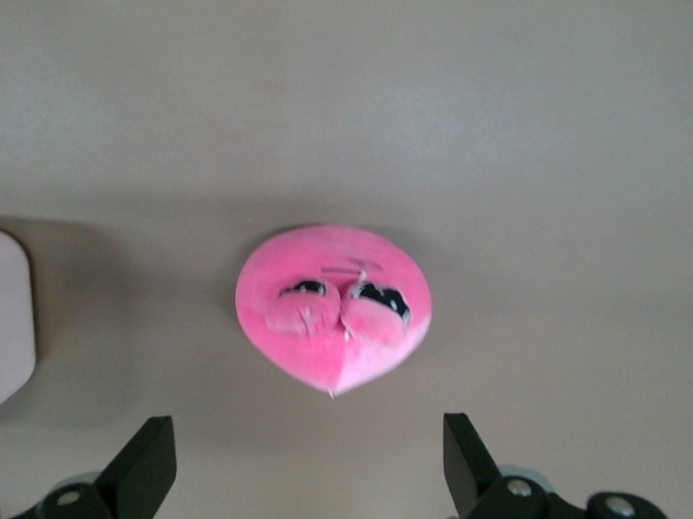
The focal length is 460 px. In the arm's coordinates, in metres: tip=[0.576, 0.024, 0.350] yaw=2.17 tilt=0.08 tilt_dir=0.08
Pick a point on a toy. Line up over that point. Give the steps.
Toy: pixel (335, 314)
Going straight down, the gripper lands at: (332, 291)
Gap right in the image ≈ 0.003 m
Gap up in the image ≈ -0.014 m
Image right, in the arm's axes = (cos(yaw), sin(yaw)) = (cos(2.17), sin(2.17)) = (-0.564, 0.826)
Image up, in the arm's axes = (-sin(yaw), cos(yaw)) = (-0.826, -0.564)
Move = gap right · image right + gap up · image up = 0.003 · (-0.564, 0.826) + (-0.014) · (-0.826, -0.564) = (0.010, 0.010) m
Goal = tip + move = (0.576, 0.024) + (0.010, 0.010) = (0.586, 0.034) m
Length of the move = √(0.010² + 0.010²) = 0.014 m
Lined up before the move (within 0.02 m)? 0.014 < 0.02, so yes
